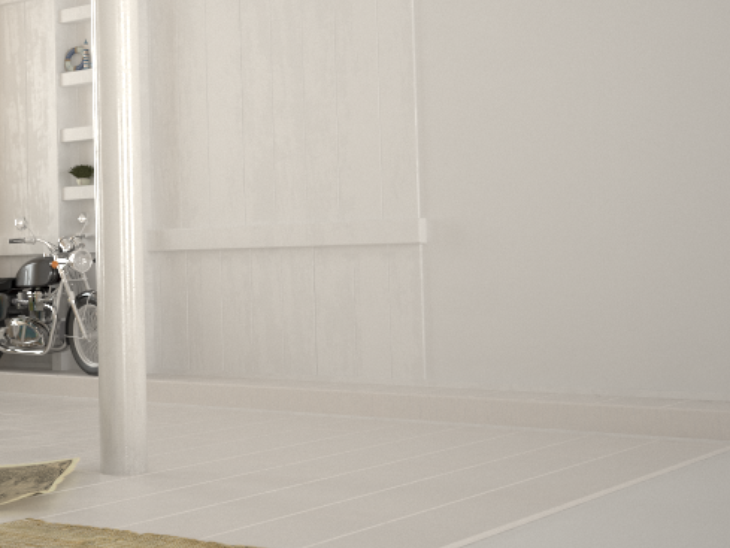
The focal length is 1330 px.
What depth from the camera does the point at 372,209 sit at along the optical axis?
9.60 meters

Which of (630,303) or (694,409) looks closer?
(694,409)

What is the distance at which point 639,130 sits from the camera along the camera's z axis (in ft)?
28.5

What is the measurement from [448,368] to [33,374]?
3.40 m

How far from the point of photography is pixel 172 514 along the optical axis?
18.0 feet

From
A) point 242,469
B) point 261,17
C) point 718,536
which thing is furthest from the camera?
point 261,17

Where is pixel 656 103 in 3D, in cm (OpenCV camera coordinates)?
(173, -104, 863)

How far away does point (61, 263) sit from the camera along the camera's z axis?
10.4 meters

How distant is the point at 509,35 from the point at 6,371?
4.89 meters

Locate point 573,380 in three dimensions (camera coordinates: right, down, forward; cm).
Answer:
(128, 66, 893)

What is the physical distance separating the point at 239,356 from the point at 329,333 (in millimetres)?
810

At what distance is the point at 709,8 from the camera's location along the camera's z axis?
333 inches

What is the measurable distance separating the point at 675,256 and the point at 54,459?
13.0 ft

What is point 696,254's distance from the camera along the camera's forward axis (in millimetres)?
8544

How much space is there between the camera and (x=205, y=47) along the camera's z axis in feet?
33.8

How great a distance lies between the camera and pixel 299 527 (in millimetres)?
5256

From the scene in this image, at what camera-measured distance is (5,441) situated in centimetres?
772

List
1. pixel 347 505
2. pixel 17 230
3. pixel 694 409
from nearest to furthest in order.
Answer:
pixel 347 505, pixel 694 409, pixel 17 230

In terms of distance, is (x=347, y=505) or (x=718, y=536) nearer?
(x=718, y=536)

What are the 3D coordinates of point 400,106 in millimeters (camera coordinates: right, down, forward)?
(239, -1162, 9473)

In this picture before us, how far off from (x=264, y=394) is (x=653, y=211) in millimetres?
2796

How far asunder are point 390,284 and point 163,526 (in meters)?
4.51

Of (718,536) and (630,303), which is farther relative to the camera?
(630,303)
